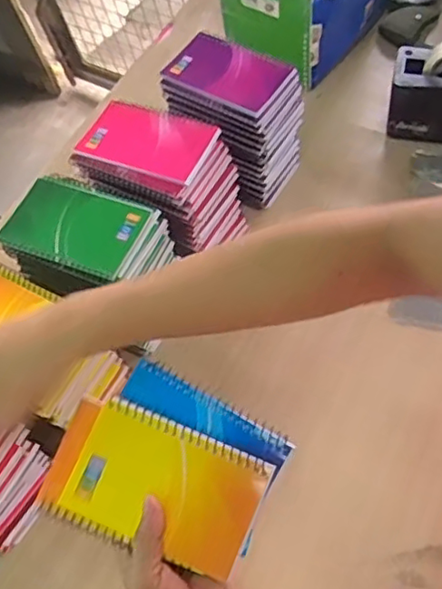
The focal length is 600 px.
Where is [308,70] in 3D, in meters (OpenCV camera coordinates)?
(0.130, -0.332, 0.868)

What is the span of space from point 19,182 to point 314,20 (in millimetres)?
1719

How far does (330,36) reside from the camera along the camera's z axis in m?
0.84

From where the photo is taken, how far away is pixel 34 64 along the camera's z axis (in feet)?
8.29

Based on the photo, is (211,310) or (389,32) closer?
(211,310)

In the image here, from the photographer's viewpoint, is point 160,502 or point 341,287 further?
point 160,502

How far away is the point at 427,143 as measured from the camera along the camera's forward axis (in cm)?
79.5

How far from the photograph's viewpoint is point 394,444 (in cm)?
58.7

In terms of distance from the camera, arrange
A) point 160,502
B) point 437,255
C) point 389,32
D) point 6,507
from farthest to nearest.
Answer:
point 389,32 > point 6,507 > point 160,502 > point 437,255

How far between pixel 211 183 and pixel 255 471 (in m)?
0.34

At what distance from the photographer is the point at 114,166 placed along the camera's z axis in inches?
25.04

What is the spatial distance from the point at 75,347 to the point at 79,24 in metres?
2.26

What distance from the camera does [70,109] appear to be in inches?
99.80

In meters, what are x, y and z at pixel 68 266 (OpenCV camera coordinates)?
(-0.141, -0.026, 0.578)

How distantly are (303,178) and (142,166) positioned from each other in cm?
24.2

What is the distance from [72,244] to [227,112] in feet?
0.74

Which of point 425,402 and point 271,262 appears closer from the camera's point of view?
point 271,262

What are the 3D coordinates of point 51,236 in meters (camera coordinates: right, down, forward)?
(-0.161, -0.056, 0.594)

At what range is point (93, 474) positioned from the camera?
43.6 cm

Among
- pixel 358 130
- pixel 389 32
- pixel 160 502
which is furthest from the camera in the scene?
pixel 389 32

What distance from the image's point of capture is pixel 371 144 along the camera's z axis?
32.16 inches

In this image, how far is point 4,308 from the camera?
0.57 meters

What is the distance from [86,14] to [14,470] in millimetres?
2089
